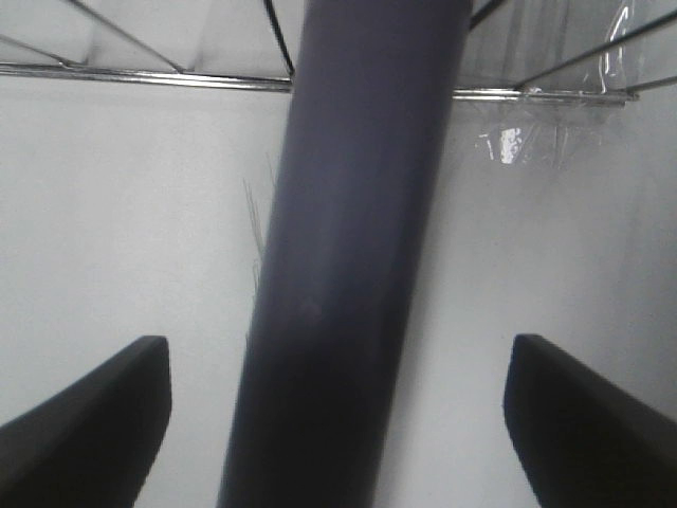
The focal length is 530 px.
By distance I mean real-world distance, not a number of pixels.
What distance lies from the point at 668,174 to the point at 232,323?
0.166m

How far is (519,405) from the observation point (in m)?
0.114

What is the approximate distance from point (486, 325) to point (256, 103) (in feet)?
0.385

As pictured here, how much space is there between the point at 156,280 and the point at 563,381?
14.9cm

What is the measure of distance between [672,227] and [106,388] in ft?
0.626

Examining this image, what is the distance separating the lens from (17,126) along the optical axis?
0.612 ft

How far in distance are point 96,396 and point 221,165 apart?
11.3 cm

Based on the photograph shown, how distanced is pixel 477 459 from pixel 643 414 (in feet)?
0.464

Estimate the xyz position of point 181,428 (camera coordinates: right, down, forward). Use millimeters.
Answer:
(-62, 76, 211)

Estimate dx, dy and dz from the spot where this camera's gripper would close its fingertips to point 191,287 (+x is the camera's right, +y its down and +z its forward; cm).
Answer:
(-5.5, -1.2, 7.8)

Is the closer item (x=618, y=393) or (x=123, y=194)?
(x=618, y=393)

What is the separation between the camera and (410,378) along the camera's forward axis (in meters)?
0.206

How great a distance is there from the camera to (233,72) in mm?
182

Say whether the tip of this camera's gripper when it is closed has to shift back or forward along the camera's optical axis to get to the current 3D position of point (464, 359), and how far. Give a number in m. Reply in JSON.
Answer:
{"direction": "forward", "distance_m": 0.083}

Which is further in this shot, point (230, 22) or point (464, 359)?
point (464, 359)

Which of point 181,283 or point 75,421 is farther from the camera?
point 181,283

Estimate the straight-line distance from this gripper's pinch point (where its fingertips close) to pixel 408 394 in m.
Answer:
0.096

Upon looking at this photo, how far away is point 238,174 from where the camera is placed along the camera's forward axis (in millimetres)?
190

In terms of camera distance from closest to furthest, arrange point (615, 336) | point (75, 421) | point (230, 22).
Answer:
point (75, 421) → point (230, 22) → point (615, 336)

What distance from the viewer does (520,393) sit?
11.3 centimetres

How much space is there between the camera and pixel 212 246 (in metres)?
0.195

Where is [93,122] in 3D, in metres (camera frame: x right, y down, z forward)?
(-0.085, -0.040, 0.186)

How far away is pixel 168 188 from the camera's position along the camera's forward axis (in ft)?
0.627

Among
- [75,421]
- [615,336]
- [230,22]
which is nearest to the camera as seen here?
[75,421]

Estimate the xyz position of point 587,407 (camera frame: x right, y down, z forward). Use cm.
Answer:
(4.1, 2.9, 8.9)

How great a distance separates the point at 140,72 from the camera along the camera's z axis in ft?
0.599

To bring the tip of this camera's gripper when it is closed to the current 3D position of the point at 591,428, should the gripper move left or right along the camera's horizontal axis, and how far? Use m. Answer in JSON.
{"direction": "right", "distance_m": 0.041}
